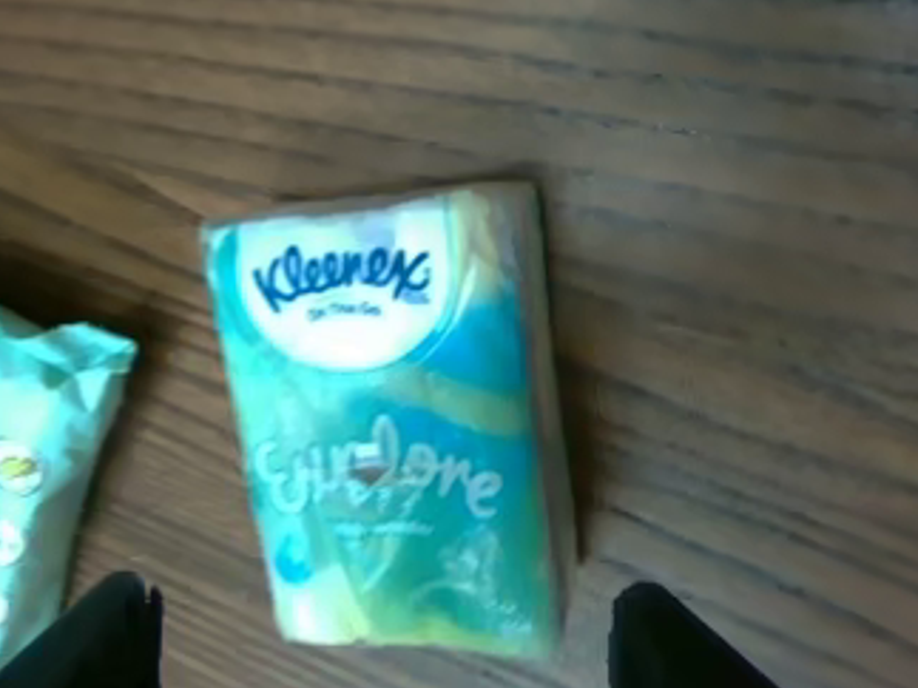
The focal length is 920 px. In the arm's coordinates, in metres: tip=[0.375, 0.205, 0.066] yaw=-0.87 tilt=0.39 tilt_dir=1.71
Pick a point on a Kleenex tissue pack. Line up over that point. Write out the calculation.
Kleenex tissue pack: pixel (396, 422)
Where the gripper would land: (510, 462)
Gap right in the image ~ -0.017 m
Gap up in the image ~ 0.005 m
Image right, in the arm's axes = (cos(yaw), sin(yaw)) = (cos(-0.87), sin(-0.87)) = (0.645, -0.764)
Image up, in the arm's axes = (-sin(yaw), cos(yaw)) = (0.764, 0.645)
Move = gap right * image right + gap up * image up = -0.017 * (0.645, -0.764) + 0.005 * (0.764, 0.645) = (-0.007, 0.016) m
Target = tip + move = (0.375, 0.205) + (-0.007, 0.016) = (0.368, 0.221) m
Length of the move = sqrt((-0.007)**2 + 0.016**2) = 0.017 m
Lined up to begin with (within 0.02 m)? 0.017 < 0.02, so yes
